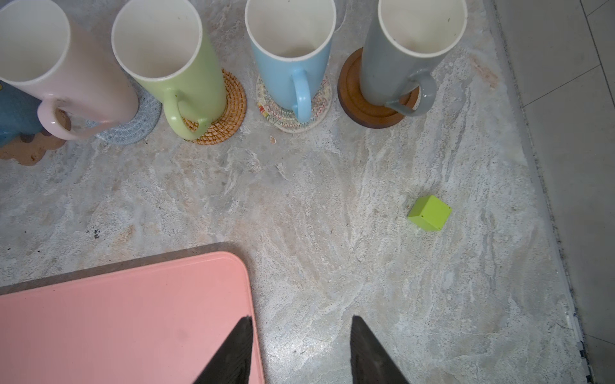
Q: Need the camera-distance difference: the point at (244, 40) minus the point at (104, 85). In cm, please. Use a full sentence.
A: Along the optical axis, the point at (244, 40) is offset behind the point at (104, 85) by 7.9 centimeters.
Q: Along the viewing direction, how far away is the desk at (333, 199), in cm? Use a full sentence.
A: The camera is separated from the desk at (333, 199) by 29.0 centimeters.
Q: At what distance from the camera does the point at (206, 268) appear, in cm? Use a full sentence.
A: The estimated depth of the point at (206, 268) from the camera is 27.9 centimeters.
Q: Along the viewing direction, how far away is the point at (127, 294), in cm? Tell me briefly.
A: The point at (127, 294) is at a depth of 27.8 centimeters.
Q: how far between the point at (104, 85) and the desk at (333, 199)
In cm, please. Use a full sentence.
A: From the point at (104, 85) to the desk at (333, 199) it is 28.7 centimeters.
